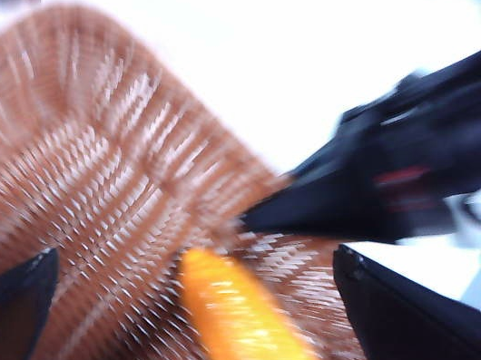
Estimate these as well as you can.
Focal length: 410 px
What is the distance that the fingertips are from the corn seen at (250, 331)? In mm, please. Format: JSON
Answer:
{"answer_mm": 110}
